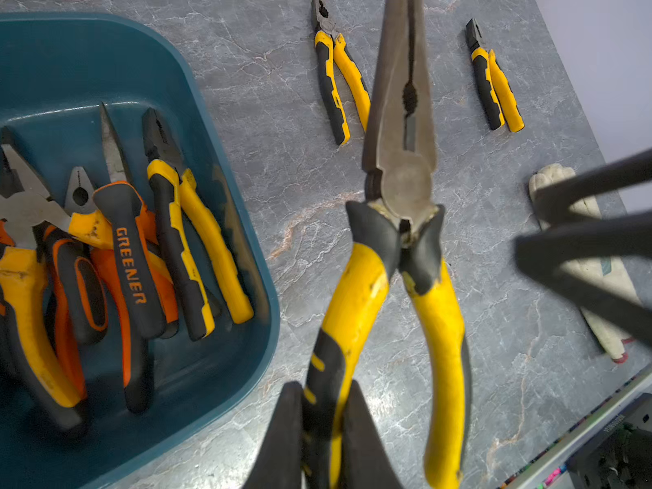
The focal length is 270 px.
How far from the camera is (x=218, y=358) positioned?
0.208 m

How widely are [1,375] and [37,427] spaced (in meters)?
0.035

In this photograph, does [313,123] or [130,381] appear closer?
[130,381]

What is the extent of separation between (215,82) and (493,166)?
0.360 m

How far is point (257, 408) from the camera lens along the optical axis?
0.214m

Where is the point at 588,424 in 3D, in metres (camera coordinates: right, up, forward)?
(0.308, -0.199, 0.342)

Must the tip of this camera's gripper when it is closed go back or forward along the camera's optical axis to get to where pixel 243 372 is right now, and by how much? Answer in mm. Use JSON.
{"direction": "forward", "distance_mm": 76}

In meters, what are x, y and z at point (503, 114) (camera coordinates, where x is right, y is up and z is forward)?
(0.261, 0.179, 0.416)

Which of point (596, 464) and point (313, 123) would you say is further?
point (596, 464)

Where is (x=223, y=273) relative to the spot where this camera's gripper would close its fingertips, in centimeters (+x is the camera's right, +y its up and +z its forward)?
(-7.4, 2.9, 10.9)

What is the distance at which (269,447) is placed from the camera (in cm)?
6.5

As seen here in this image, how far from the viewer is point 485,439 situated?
285 millimetres

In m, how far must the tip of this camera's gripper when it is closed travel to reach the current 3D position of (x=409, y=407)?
0.206

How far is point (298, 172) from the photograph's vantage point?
10.64 inches

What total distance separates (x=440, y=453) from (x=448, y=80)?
16.99 inches

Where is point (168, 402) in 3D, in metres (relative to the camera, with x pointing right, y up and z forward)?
(-0.109, -0.102, 0.185)

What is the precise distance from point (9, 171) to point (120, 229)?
0.075m

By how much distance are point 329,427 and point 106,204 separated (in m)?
0.175

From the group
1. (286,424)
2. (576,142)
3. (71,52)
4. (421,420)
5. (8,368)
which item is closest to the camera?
(286,424)

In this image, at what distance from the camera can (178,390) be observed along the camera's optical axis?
192 millimetres

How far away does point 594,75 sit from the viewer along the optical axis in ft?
1.638

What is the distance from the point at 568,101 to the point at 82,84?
693 millimetres

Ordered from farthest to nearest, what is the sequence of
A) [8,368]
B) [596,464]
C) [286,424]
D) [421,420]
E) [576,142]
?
[576,142], [596,464], [421,420], [8,368], [286,424]

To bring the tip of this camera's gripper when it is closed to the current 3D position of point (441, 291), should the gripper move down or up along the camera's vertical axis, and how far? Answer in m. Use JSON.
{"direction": "up", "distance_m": 0.037}

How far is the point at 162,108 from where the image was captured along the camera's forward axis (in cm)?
22.5

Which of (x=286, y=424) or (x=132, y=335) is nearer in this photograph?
(x=286, y=424)

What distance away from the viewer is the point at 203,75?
25.5 centimetres
